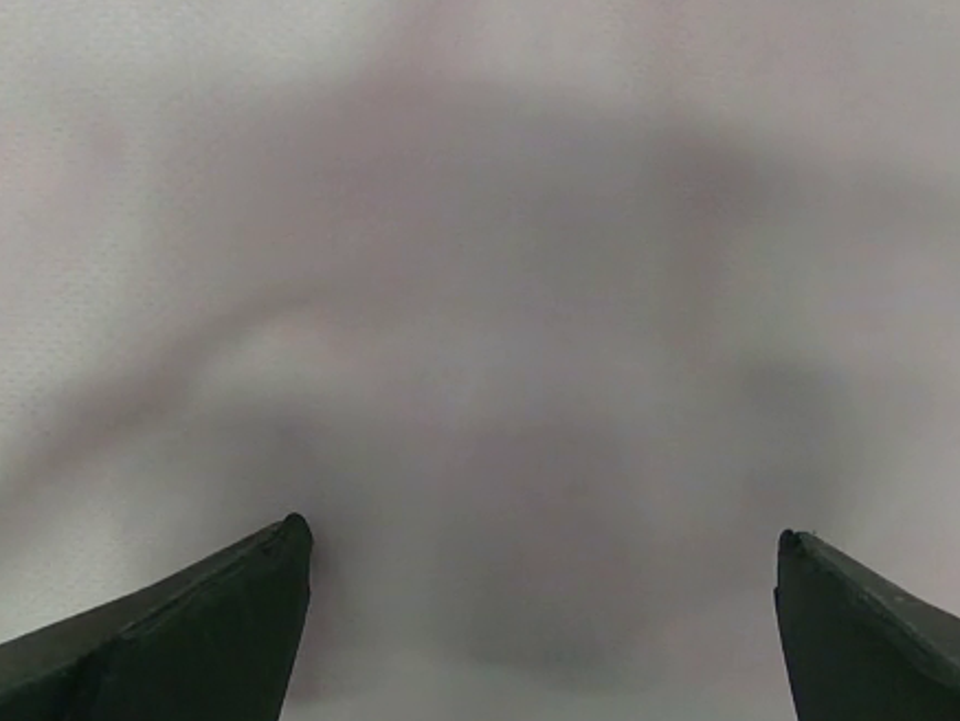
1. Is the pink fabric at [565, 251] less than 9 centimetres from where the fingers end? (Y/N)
Y
